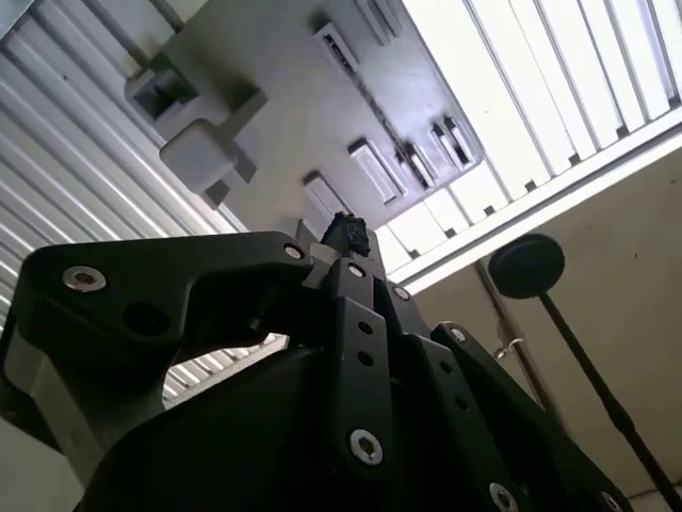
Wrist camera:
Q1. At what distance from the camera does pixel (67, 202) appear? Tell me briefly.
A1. The depth of pixel (67, 202) is 38.0 cm.

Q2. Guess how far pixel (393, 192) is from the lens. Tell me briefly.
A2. Pixel (393, 192) appears at a camera distance of 35.7 cm.

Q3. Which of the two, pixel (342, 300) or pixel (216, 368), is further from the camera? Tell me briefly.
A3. Ranking pixel (342, 300) and pixel (216, 368) by depth, the farther comes out as pixel (216, 368).

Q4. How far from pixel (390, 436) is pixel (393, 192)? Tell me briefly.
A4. From pixel (393, 192) to pixel (390, 436) it is 30.4 cm.

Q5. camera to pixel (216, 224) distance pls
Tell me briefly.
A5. The camera sees pixel (216, 224) at a depth of 39.2 cm.

